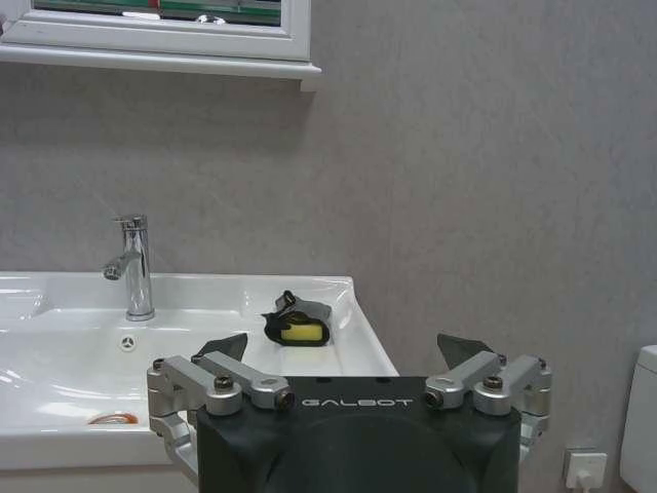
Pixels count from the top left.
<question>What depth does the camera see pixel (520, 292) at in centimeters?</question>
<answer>88</answer>
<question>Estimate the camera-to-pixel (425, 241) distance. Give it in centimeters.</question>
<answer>84</answer>
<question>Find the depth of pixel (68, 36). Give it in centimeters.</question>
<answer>62</answer>
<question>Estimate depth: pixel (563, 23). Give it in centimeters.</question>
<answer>80</answer>
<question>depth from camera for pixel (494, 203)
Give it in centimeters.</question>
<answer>84</answer>
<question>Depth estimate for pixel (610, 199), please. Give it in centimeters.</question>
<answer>86</answer>
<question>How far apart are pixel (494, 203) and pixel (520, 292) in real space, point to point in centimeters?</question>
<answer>21</answer>
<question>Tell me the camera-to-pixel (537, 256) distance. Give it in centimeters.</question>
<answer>87</answer>
